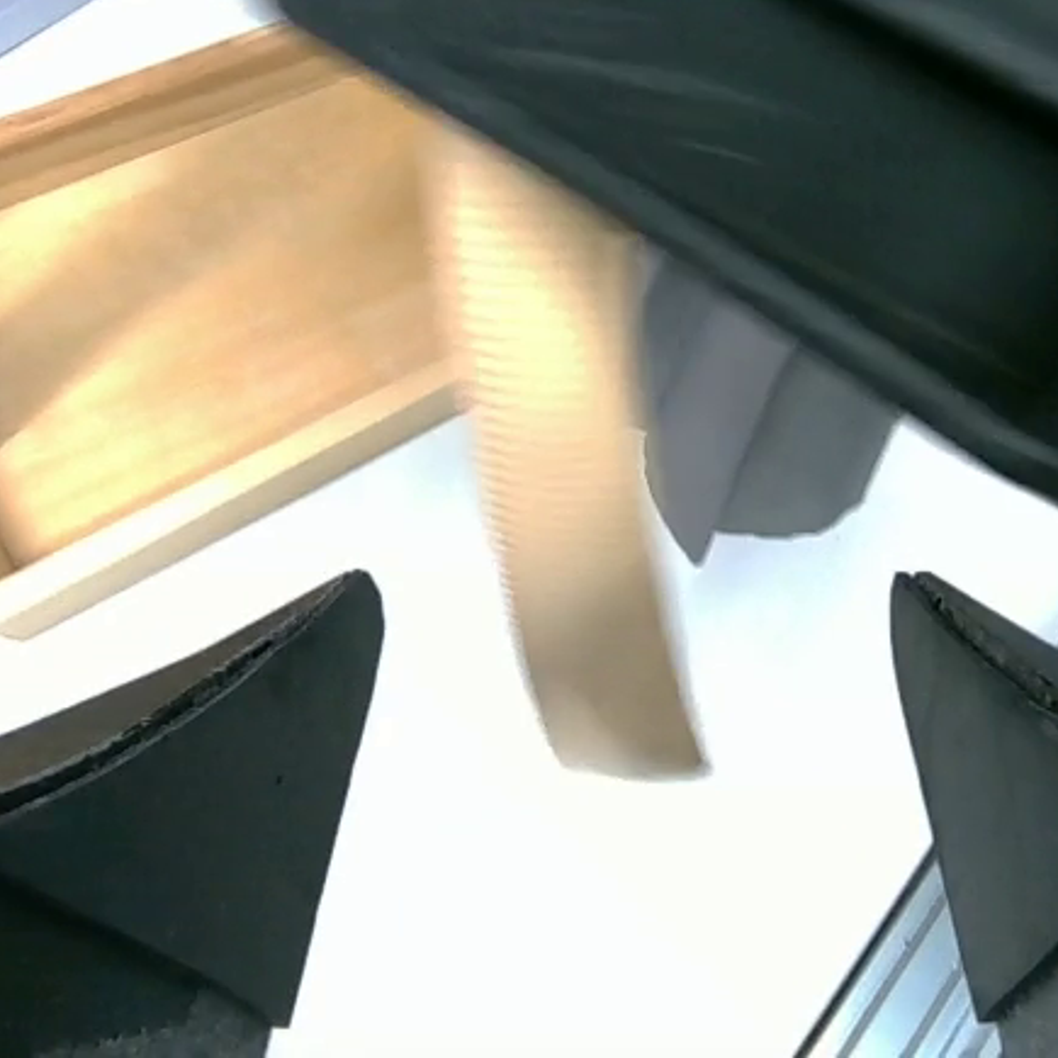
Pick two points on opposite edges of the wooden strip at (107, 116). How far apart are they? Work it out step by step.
True size ≈ 4.0 cm
Edges: (97, 88), (123, 159)
Size in the image = √((123 - 97)² + (159 - 88)²) = 76 px
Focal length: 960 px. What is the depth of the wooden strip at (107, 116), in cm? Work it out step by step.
Distance = focal length · true size / size in the image = 960 · 4.0 / 76 = 50.5 cm
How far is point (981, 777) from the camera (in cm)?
10.7
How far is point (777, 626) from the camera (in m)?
0.556
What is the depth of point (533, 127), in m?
0.077
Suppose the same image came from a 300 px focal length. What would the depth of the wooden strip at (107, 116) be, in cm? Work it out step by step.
Distance = focal length · true size / size in the image = 300 · 4.0 / 76 = 15.8 cm
